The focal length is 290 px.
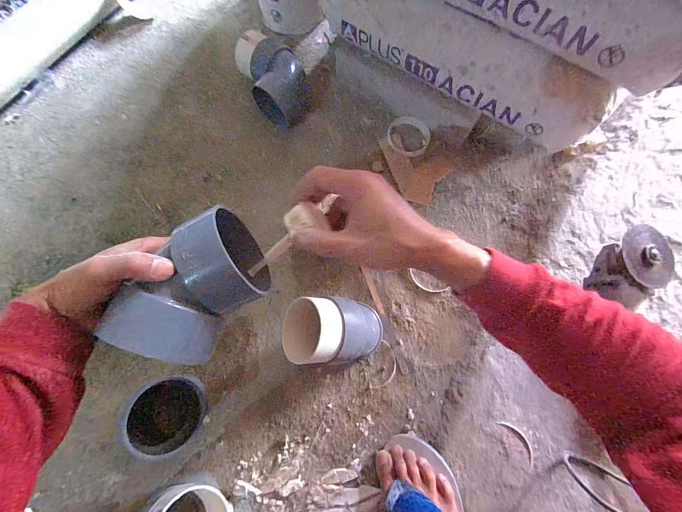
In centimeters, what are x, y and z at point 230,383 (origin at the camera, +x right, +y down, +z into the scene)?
(-19.3, 22.3, 51.3)

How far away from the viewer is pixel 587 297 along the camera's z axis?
226 mm

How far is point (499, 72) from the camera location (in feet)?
1.63

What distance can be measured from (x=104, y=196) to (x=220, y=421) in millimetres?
520

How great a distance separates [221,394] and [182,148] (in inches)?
20.78

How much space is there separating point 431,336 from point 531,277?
0.33m

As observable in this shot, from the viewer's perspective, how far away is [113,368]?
0.52m

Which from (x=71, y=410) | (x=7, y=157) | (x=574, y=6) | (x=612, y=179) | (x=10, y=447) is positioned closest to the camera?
(x=10, y=447)

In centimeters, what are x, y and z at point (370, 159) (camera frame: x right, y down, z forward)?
(6.2, -20.8, 62.9)

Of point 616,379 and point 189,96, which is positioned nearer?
point 616,379

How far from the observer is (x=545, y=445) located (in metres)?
0.45

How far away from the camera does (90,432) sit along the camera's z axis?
493 millimetres

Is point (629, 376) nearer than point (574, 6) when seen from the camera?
Yes

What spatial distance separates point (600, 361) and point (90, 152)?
938 mm

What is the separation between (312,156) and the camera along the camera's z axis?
25.23 inches

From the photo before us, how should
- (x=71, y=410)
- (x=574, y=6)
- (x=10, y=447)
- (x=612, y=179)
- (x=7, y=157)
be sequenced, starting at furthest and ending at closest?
(x=7, y=157) > (x=612, y=179) > (x=574, y=6) > (x=71, y=410) > (x=10, y=447)

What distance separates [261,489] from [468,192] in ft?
2.15

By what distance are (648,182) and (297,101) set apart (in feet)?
2.40

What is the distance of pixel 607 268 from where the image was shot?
46.7 centimetres

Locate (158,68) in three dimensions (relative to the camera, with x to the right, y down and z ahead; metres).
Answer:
(-0.462, -0.475, 0.744)

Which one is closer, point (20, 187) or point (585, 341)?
point (585, 341)

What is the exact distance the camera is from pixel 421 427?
1.563 feet

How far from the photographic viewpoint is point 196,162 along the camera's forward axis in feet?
2.12
